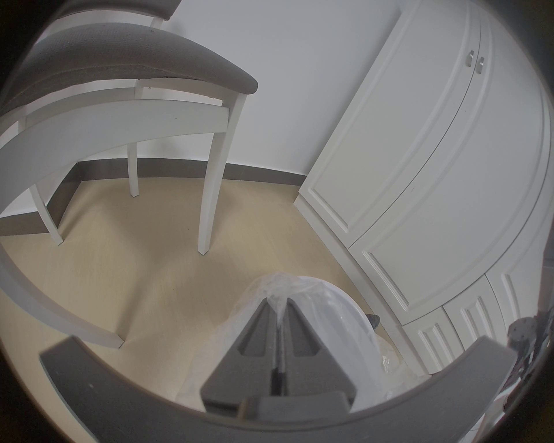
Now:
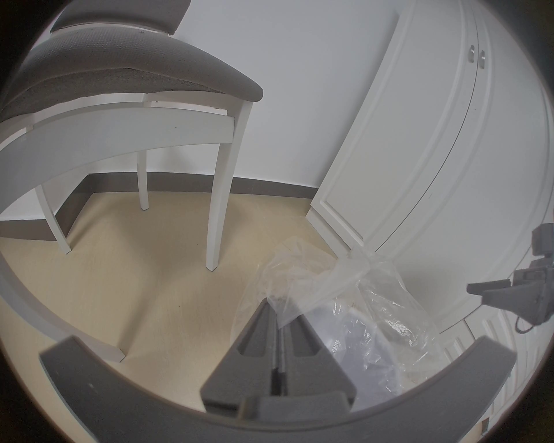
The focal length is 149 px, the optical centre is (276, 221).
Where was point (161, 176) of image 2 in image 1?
[151, 162]
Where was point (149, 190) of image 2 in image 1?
[140, 176]
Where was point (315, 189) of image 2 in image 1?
[303, 177]
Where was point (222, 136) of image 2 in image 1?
[216, 126]
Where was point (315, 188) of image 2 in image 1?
[303, 176]
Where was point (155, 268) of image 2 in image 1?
[148, 253]
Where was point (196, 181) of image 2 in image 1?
[188, 167]
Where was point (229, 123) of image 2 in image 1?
[224, 113]
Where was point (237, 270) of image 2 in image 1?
[227, 254]
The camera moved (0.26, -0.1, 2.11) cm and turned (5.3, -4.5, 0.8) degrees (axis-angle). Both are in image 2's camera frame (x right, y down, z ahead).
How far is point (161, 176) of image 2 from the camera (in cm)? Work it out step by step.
Same point in image 1: (151, 162)
Lens distortion: too large to triangulate
Depth by eye ≈ 52.7 cm
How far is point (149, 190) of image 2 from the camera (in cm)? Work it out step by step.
Same point in image 1: (140, 176)
Lens distortion: too large to triangulate
Depth by eye ≈ 53.1 cm
